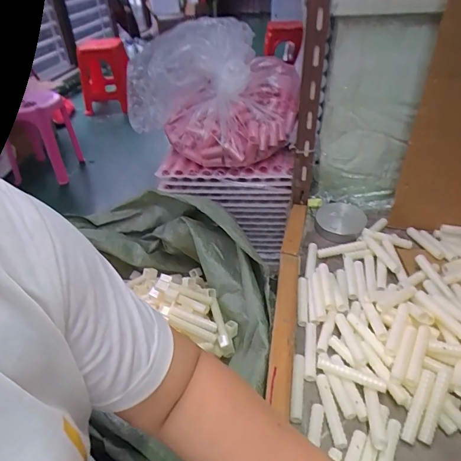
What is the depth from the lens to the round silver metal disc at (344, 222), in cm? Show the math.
Opposite edges: (314, 221), (367, 221)
True span across the view ≈ 9.4 cm
Span in pixels = 367 - 314 = 53 px
Focal length ≈ 380 px
Distance = focal length · true span / span in pixels = 380 · 9.4 / 53 = 67.4 cm
